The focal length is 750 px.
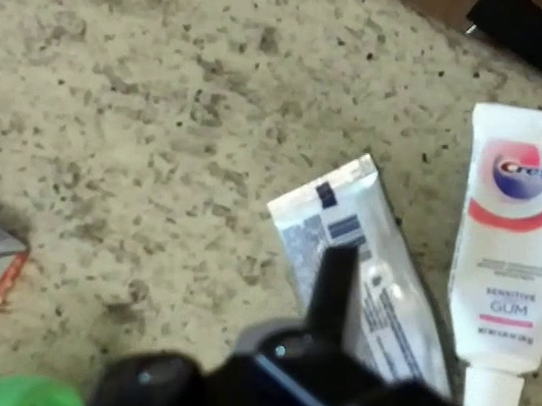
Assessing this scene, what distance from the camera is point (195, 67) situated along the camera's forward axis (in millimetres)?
260

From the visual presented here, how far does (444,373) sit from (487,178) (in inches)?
2.43

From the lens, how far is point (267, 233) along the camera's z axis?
0.817 feet

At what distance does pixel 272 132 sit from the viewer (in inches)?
9.89

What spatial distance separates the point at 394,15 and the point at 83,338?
147 mm

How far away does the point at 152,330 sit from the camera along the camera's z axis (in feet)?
0.839

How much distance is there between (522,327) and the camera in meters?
0.211

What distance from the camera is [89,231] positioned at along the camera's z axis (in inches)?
10.42

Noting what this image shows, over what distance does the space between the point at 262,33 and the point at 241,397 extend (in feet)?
0.539

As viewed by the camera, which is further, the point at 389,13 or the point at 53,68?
the point at 53,68

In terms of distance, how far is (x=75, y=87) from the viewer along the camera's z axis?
271 mm

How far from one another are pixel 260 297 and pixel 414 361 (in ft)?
0.180

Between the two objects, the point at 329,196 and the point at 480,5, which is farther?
the point at 480,5

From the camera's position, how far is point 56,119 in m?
0.271

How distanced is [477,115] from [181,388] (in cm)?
15.6

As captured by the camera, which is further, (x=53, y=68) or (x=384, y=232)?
(x=53, y=68)

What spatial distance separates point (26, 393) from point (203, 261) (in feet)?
0.220

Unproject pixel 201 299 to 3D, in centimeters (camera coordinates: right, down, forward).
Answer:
(-2.1, 3.1, 25.2)

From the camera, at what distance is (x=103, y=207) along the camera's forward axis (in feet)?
0.866

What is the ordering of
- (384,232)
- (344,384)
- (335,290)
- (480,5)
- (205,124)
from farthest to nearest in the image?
(480,5)
(205,124)
(384,232)
(335,290)
(344,384)

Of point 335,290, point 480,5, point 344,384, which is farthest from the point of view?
point 480,5

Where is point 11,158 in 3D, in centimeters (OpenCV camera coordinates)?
(-8.5, -1.5, 27.4)

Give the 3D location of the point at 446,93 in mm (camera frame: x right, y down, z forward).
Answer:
(57, -36, 237)
